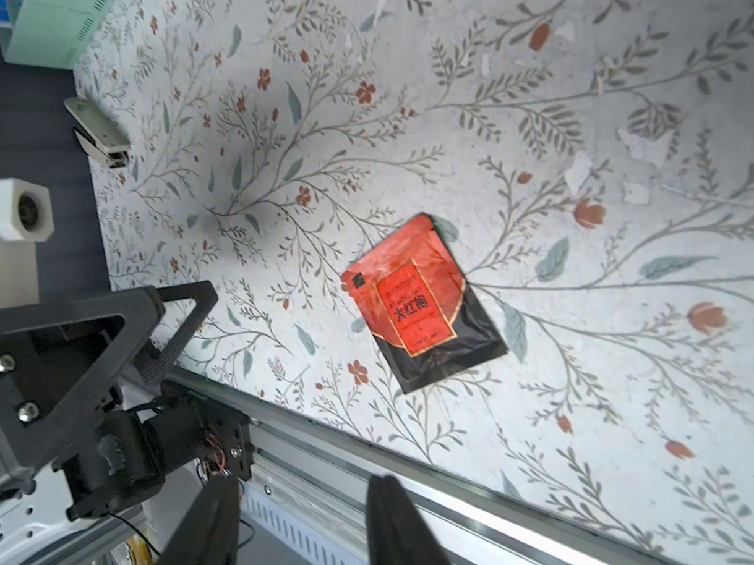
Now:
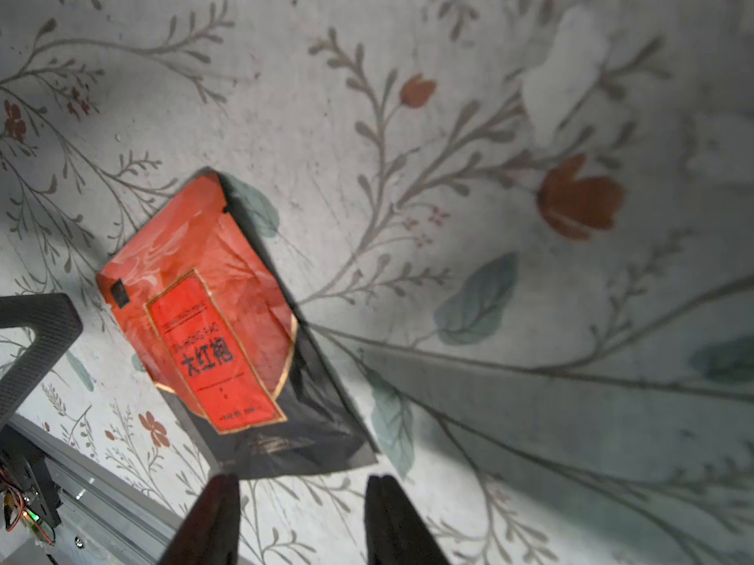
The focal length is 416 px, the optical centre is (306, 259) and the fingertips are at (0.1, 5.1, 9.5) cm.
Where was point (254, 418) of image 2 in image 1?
[436, 339]
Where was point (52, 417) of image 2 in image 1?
[269, 384]
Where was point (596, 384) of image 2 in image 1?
[606, 289]
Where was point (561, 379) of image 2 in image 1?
[592, 289]
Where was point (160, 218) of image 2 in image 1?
[392, 237]
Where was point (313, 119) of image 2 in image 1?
[478, 189]
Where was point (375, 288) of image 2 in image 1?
[506, 260]
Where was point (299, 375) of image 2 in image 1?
[465, 310]
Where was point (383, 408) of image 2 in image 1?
[510, 322]
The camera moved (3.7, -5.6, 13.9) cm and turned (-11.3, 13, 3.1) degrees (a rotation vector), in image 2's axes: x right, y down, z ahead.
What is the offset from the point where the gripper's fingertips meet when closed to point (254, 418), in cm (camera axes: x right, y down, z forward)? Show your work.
Same point in image 1: (436, 339)
Lens distortion: small
With the camera's turn undone = (436, 339) rotated by (11.3, -13, -3.1) degrees = (338, 250)
Shift in y = 250 - 418 = -168 px
Pixels from centre = 250 - 259 = -9 px
Depth = (focal length * move down - pixels from centre * move ahead) / shift = (416 * (-5.6) - (-9) * 13.9) / (-168) = (-2329.6 - (-125.1)) / (-168) = -2204.5 / (-168) = 13.1 cm
Right of the camera ~ -1.6 cm
Down from the camera ~ 4.7 cm
Offset = (right, down, depth) - fingertips = (-1.6, 4.7, 13.1) - (0.1, 5.1, 9.5) = (-1.7, -0.4, 3.6) cm
Would the fingertips close on that exact spot? no
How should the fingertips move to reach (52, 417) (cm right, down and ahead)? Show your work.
Same point in image 1: (269, 384)
Lens distortion: small
With the camera's turn undone = (269, 384) rotated by (11.3, -13, -3.1) degrees = (178, 306)
Shift in x = 178 - 52 = 126 px
Pixels from centre = 178 - 306 = -128 px
Depth = (focal length * move right - pixels from centre * move ahead) / shift = (416 * 3.7 - (-128) * 13.9) / 126 = (1539.2 - (-1779.2)) / 126 = 3318.4 / 126 = 26.3 cm
Right of the camera ~ -16.0 cm
Down from the camera ~ 9.3 cm
Offset = (right, down, depth) - fingertips = (-16.0, 9.3, 26.3) - (0.1, 5.1, 9.5) = (-16.1, 4.2, 16.8) cm
Would the fingertips close on that exact spot? no
